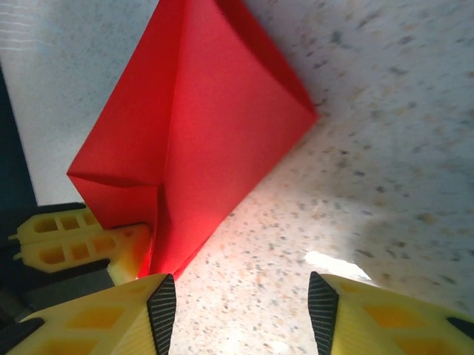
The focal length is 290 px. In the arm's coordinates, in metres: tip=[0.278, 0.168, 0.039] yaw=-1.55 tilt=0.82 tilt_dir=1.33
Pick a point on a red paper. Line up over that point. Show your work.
Red paper: at (208, 106)
Spot straight below the gripper: (301, 252)
Gap right in the picture ≈ -0.040 m
Gap up in the picture ≈ 0.056 m
Picture right, in the arm's axes = (cos(yaw), sin(yaw)) = (cos(-1.55), sin(-1.55)) = (0.021, -1.000)
Picture up, in the arm's axes = (-sin(yaw), cos(yaw)) = (1.000, 0.021)
Move = gap right * picture right + gap up * picture up = -0.040 * (0.021, -1.000) + 0.056 * (1.000, 0.021) = (0.055, 0.041) m
Target = tip + move = (0.278, 0.168) + (0.055, 0.041) = (0.333, 0.209) m
Length of the move = sqrt(0.055^2 + 0.041^2) = 0.069 m
Lined up to begin with (within 0.02 m)? 0.069 >= 0.02, so no
